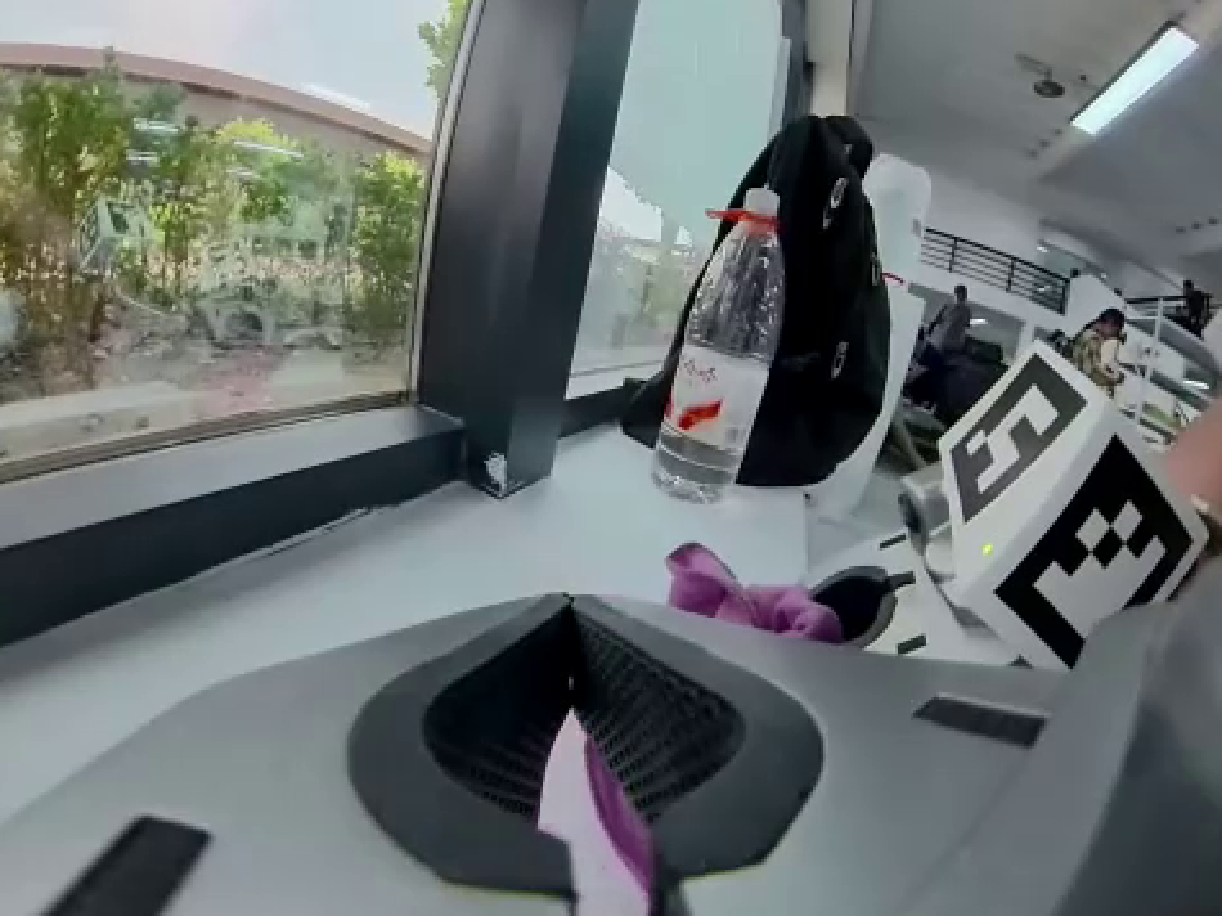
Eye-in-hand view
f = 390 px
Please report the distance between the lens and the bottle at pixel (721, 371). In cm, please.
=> 34.2 centimeters
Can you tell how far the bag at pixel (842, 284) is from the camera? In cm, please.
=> 36.0 centimeters
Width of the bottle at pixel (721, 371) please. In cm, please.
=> 8.8 centimeters
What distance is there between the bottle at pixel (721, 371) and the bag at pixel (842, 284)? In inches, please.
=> 7.4 inches
